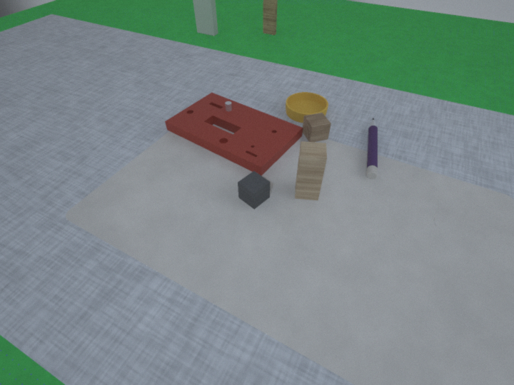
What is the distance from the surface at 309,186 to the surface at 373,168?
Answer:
10.7 cm
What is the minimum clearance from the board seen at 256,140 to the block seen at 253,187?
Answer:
2.3 cm
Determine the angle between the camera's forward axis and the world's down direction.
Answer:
43 deg
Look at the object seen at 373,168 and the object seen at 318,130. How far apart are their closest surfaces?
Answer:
6.1 cm
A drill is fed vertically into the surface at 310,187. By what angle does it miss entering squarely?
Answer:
90 deg
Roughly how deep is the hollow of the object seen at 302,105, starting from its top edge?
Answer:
1.4 cm
